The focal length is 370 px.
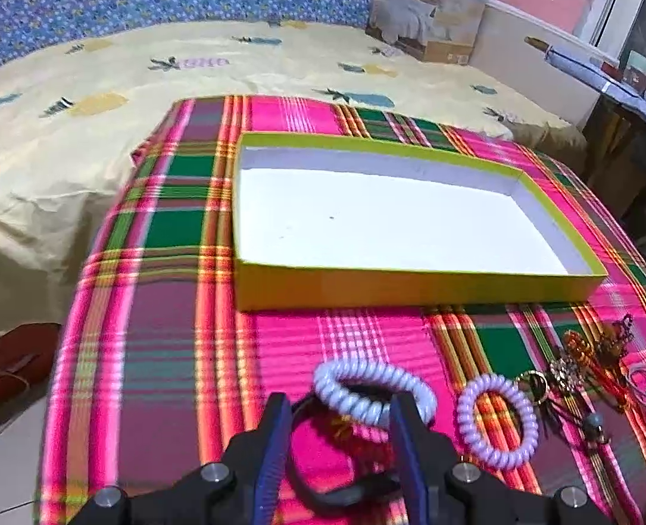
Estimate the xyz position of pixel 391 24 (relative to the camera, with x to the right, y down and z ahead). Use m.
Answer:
(0.275, -1.033, 1.314)

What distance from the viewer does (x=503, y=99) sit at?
3.667 feet

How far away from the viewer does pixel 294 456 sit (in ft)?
0.45

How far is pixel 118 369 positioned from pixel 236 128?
26.2 cm

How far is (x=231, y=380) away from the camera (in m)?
0.16

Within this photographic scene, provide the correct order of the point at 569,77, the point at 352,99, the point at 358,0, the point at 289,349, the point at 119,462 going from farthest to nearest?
the point at 358,0 → the point at 569,77 → the point at 352,99 → the point at 289,349 → the point at 119,462

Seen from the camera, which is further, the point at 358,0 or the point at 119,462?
the point at 358,0

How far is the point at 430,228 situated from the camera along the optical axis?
27.0cm

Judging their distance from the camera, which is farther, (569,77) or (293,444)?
(569,77)

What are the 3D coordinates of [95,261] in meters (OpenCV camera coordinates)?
(-0.138, -0.005, 0.192)

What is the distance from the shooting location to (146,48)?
2.746ft

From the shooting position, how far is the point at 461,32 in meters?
1.23

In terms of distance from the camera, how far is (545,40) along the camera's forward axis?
1048 millimetres

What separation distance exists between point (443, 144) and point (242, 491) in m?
0.42

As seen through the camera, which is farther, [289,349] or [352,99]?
[352,99]

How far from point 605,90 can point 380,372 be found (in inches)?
27.96

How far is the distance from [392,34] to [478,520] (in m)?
1.67

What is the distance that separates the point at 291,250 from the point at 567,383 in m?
0.20

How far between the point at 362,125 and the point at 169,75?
20.43 inches

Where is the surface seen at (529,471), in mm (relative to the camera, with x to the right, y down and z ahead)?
(106, 104, 142)

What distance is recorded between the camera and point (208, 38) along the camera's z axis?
0.97 meters

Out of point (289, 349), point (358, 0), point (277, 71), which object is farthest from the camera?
point (358, 0)

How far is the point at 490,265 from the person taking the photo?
254 mm
